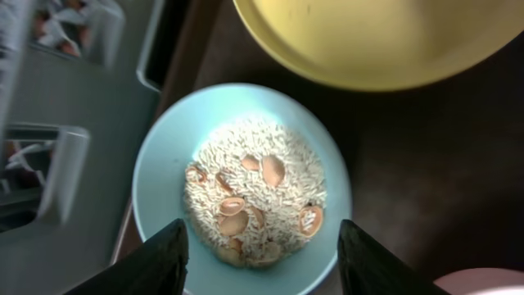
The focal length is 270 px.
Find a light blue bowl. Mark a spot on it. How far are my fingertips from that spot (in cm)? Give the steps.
Where the fingertips would meet: pixel (258, 243), depth ≈ 9.5 cm
Light blue bowl: pixel (223, 102), depth ≈ 15.6 cm
Ahead = object depth − fingertip depth = 15.6 − 9.5 = 6.1 cm
Right of the fingertips ≈ -2.1 cm
Down from the fingertips ≈ -6.0 cm
Distance = √(ahead² + right² + down²) = √(6.1² + (-2.1)² + (-6.0)²) = 8.8 cm
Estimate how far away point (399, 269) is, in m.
0.064
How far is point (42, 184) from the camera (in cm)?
21.1
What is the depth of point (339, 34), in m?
0.169
